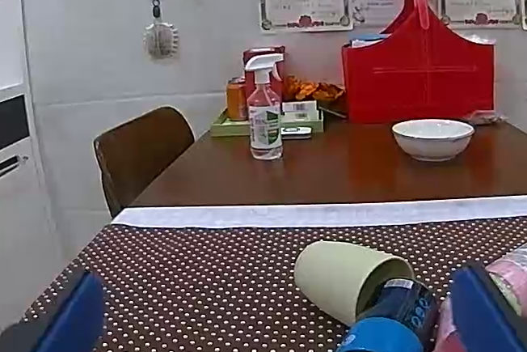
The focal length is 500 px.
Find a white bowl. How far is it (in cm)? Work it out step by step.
Location: (426, 137)
Edges: (396, 140), (470, 140)
Apparent size = 470 − 396 = 74 px
Actual size ≈ 14.7 cm
Depth = focal length × actual size / apparent size = 500 × 14.7 / 74 = 99.3 cm
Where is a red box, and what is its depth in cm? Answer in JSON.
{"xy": [422, 71], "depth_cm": 128.1}
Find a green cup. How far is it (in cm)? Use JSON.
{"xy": [341, 276], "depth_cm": 43.9}
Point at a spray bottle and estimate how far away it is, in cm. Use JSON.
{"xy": [264, 104], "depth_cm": 103.6}
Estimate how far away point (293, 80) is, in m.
1.486
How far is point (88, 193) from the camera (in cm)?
168.6
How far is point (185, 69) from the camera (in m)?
1.543
